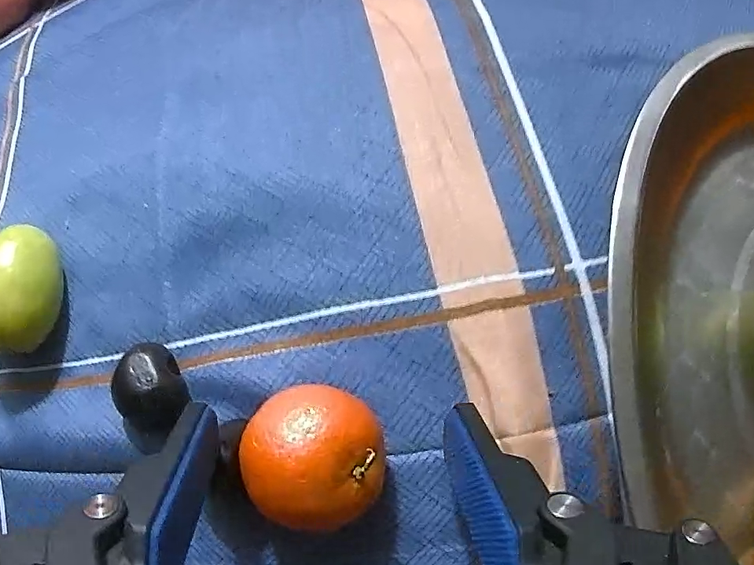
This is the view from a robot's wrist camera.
**Question:** Can I get the width of the orange at column 313, row 449? Tell me briefly.
**Answer:** 0.037 m or so.

**Question:** When you look at this photo, can you tell me which of the two, the green fruit at column 16, row 286 or the orange at column 313, row 449, is positioned farther away from the camera that took it? Tell me briefly.
**Answer:** The green fruit is the farther one.

